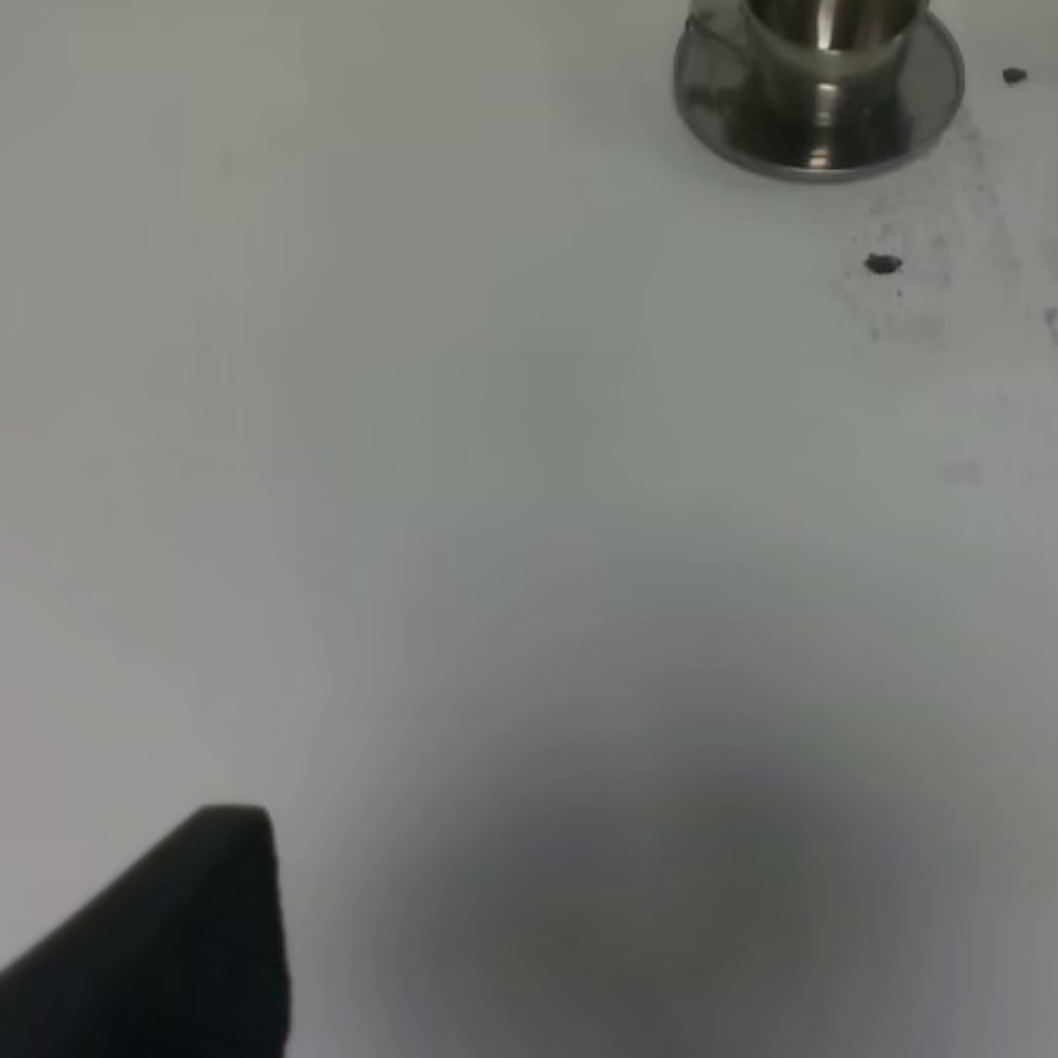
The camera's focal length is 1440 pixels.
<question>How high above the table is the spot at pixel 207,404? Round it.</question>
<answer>About 0 cm.</answer>
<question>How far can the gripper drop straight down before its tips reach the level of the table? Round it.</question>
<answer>About 21 cm.</answer>
